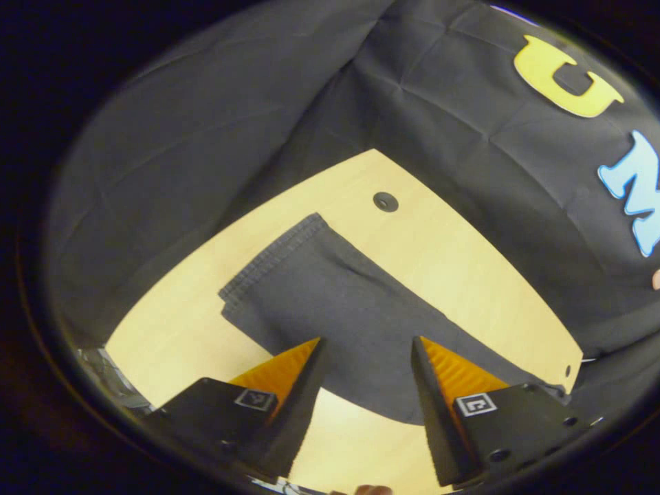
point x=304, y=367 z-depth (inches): 3.9
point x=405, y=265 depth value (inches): 14.7
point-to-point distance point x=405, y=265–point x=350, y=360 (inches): 8.2
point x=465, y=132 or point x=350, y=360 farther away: point x=465, y=132
